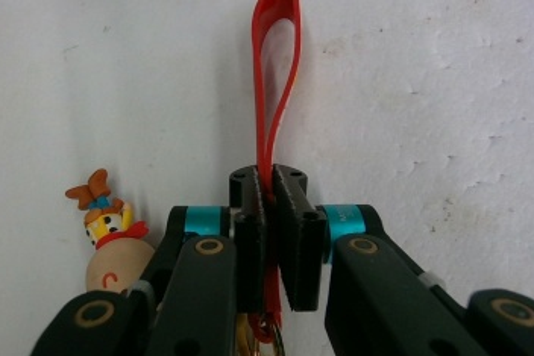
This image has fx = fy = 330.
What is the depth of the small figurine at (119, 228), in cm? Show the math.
Physical size ≈ 1.8 cm
Edge pixels: (89, 235), (145, 222)
Size in the image = √((145 − 89)² + (235 − 222)²) = 57 px
Distance = focal length × physical size / size in the image = 330 × 1.8 / 57 = 10.4 cm
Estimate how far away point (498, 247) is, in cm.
10.1
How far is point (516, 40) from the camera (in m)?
0.111
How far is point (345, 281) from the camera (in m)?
0.064
